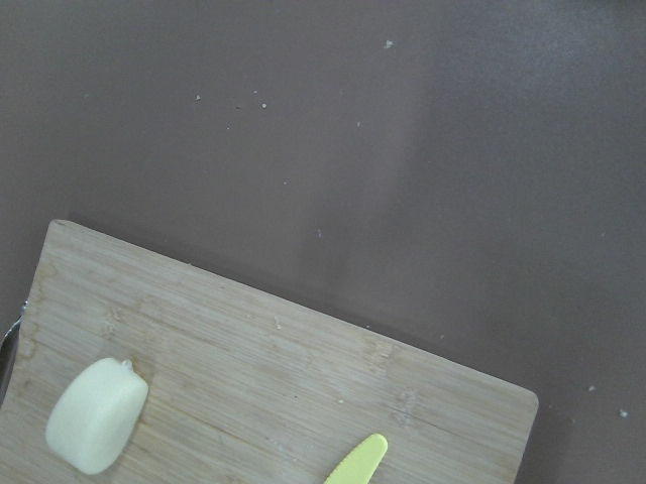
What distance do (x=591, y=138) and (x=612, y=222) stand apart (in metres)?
0.048

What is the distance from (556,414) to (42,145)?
0.397 metres

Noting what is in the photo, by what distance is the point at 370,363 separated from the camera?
0.266 meters

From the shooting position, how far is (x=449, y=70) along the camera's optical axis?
0.922 feet

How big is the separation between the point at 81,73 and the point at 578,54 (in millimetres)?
342

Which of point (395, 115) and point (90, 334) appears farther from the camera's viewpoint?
point (90, 334)

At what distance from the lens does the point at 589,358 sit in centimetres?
25.2

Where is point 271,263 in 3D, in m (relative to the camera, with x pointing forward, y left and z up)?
(0.303, 0.035, -0.015)

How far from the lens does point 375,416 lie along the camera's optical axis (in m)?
0.263

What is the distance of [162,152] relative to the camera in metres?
0.331

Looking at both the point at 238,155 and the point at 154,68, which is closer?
the point at 238,155

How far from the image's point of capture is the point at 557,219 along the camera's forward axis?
0.260 metres

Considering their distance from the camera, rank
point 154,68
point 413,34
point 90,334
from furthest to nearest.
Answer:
point 154,68
point 90,334
point 413,34

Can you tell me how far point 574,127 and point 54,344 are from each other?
358mm

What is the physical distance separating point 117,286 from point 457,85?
0.253m

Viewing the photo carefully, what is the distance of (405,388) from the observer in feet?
0.855

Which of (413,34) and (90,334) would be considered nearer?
(413,34)

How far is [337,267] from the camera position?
11.47 inches

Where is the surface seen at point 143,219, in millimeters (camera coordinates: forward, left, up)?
(331, 128, 15)

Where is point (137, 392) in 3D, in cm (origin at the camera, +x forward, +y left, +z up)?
(28.8, 11.5, -9.4)

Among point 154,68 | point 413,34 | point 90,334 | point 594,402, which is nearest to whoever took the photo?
point 594,402

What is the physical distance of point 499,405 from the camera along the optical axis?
0.249m

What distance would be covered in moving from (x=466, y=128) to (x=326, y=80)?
94mm
